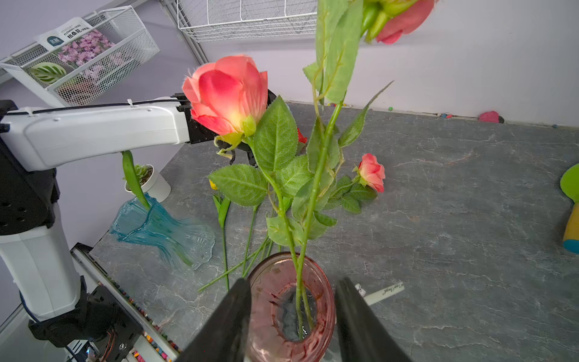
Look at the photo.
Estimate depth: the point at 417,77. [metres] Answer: 0.516 metres
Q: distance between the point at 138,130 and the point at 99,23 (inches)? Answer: 20.0 inches
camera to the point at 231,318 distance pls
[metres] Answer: 0.070 metres
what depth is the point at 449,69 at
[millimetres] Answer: 473 millimetres
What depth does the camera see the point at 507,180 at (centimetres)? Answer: 42.1 centimetres
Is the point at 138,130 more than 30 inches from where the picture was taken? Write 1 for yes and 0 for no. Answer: 0
